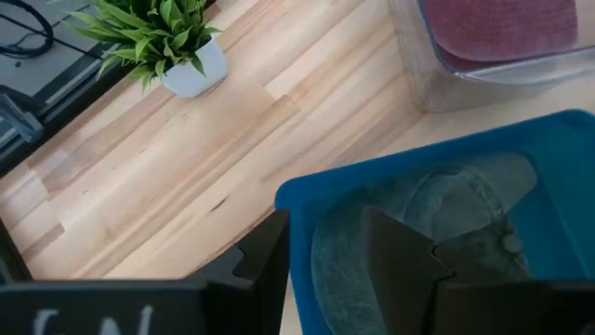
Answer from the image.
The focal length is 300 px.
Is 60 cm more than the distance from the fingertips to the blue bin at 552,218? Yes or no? Yes.
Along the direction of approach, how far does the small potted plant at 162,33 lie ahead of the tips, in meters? Around 0.160 m to go.
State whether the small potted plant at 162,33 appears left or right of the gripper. Left for the small potted plant at 162,33.
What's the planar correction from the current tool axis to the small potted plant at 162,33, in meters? Move the gripper 0.119 m left and 0.076 m up.
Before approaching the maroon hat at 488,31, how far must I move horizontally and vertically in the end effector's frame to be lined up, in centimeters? The sideways and vertical offset from the gripper's axis to the maroon hat at 488,31 is 13.3 cm right and 7.7 cm up.
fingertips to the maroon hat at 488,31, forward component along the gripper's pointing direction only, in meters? 0.153 m along the approach axis.
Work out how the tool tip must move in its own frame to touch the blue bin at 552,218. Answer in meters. The TCP reaches the blue bin at 552,218 after a tool-frame translation of 0.222 m right, 0.080 m down and 0.147 m forward.
